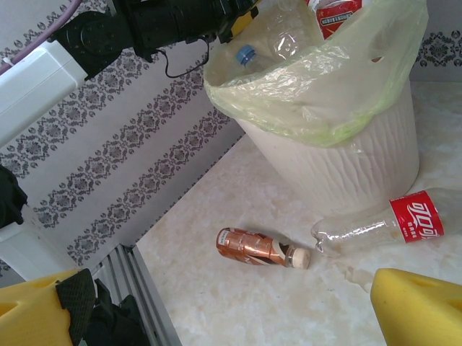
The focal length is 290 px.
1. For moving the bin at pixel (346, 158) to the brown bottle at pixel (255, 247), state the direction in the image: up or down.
down
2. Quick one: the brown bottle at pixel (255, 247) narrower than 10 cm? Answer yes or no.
yes
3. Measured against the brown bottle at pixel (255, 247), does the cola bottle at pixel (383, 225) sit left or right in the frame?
right
